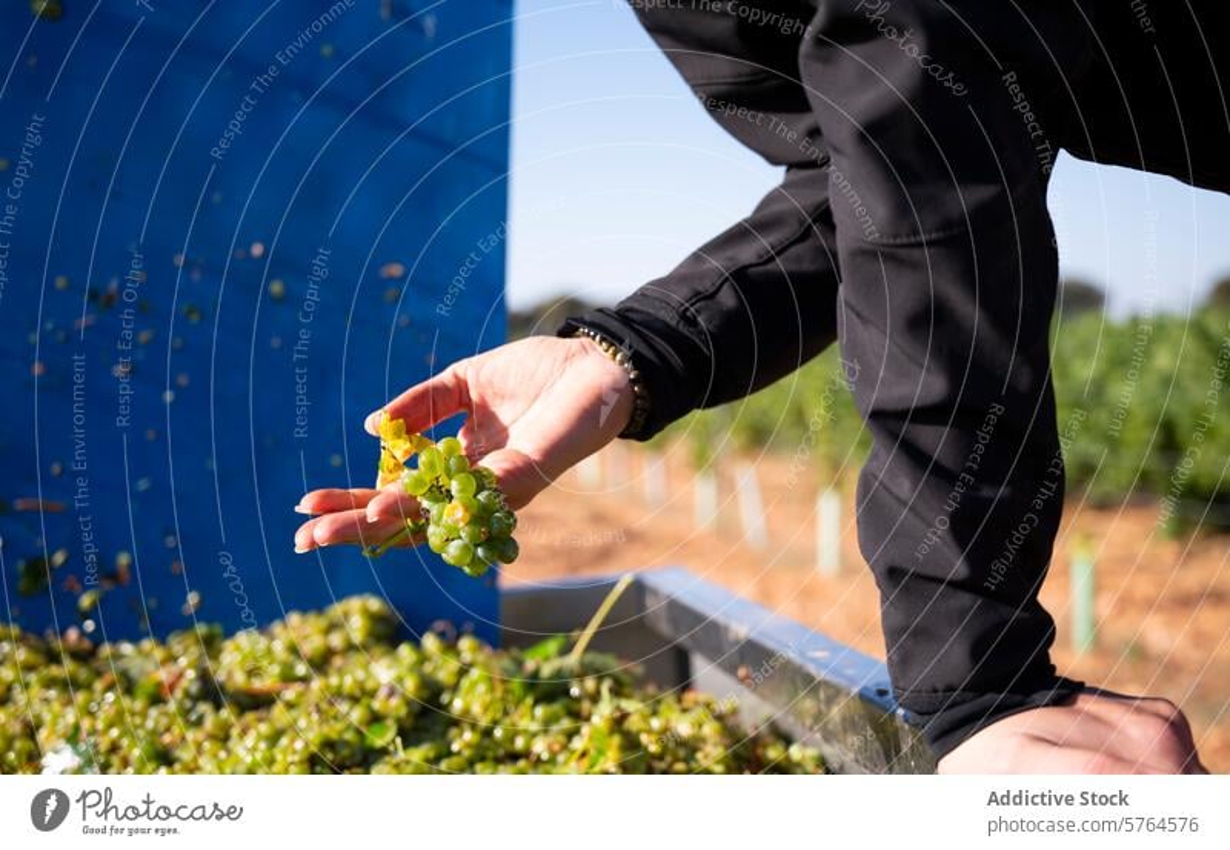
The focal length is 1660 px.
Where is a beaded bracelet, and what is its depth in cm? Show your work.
Location: (631, 377)
Opposite edges: (588, 328), (643, 426)
Span in the image = √((643 - 588)² + (426 - 328)²) = 112 px
Real span ≈ 5.6 cm
Distance from the camera = focal length · real span / span in the image = 1660 · 5.6 / 112 = 83.0 cm
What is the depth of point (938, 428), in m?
0.701
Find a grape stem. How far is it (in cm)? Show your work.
Location: (598, 618)
Opposite edges: (569, 663), (629, 574)
Span in the image = √((629 - 569)² + (663 - 574)²) = 107 px
Real span ≈ 7.2 cm
Distance from the camera = focal length · real span / span in the image = 1660 · 7.2 / 107 = 111.7 cm
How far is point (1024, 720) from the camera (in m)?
0.710
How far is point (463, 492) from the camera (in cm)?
76.1
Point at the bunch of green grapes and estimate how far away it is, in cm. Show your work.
Location: (448, 500)
Opposite edges: (382, 421), (503, 563)
Span in the image = √((503 - 382)² + (563 - 421)²) = 187 px
Real span ≈ 8.7 cm
Distance from the camera = focal length · real span / span in the image = 1660 · 8.7 / 187 = 77.2 cm
